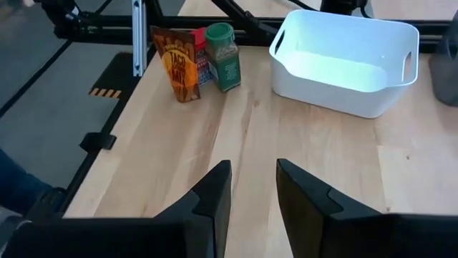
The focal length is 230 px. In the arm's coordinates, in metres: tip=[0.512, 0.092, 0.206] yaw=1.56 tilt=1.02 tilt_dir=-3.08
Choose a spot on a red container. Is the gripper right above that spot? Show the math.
Red container: at (204, 63)
Spot straight below the gripper: (261, 251)
Offset right in the picture: about -0.074 m
Offset up in the picture: about 0.287 m
Picture right, in the arm's axes = (cos(yaw), sin(yaw)) = (cos(1.56), sin(1.56)) = (0.011, 1.000)
Picture up, in the arm's axes = (-sin(yaw), cos(yaw)) = (-1.000, 0.011)
Move = offset right * picture right + offset up * picture up = -0.074 * (0.011, 1.000) + 0.287 * (-1.000, 0.011) = (-0.288, -0.071) m
Target = tip + move = (0.512, 0.092) + (-0.288, -0.071) = (0.224, 0.021) m
Length of the move = sqrt((-0.288)^2 + (-0.071)^2) = 0.297 m
Lined up (within 0.02 m)? 0.297 >= 0.02, so no
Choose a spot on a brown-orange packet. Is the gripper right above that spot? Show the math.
Brown-orange packet: at (179, 65)
Spot straight below the gripper: (261, 251)
Offset right in the picture: about -0.106 m
Offset up in the picture: about 0.254 m
Picture right, in the arm's axes = (cos(yaw), sin(yaw)) = (cos(1.56), sin(1.56)) = (0.011, 1.000)
Picture up, in the arm's axes = (-sin(yaw), cos(yaw)) = (-1.000, 0.011)
Move = offset right * picture right + offset up * picture up = -0.106 * (0.011, 1.000) + 0.254 * (-1.000, 0.011) = (-0.255, -0.103) m
Target = tip + move = (0.512, 0.092) + (-0.255, -0.103) = (0.257, -0.011) m
Length of the move = sqrt((-0.255)^2 + (-0.103)^2) = 0.275 m
Lined up (within 0.02 m)? 0.275 >= 0.02, so no
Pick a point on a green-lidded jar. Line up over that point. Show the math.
Green-lidded jar: at (223, 57)
Spot straight below the gripper: (261, 251)
Offset right in the picture: about -0.035 m
Offset up in the picture: about 0.257 m
Picture right, in the arm's axes = (cos(yaw), sin(yaw)) = (cos(1.56), sin(1.56)) = (0.011, 1.000)
Picture up, in the arm's axes = (-sin(yaw), cos(yaw)) = (-1.000, 0.011)
Move = offset right * picture right + offset up * picture up = -0.035 * (0.011, 1.000) + 0.257 * (-1.000, 0.011) = (-0.257, -0.032) m
Target = tip + move = (0.512, 0.092) + (-0.257, -0.032) = (0.255, 0.060) m
Length of the move = sqrt((-0.257)^2 + (-0.032)^2) = 0.259 m
Lined up already (within 0.02 m)? 0.259 >= 0.02, so no
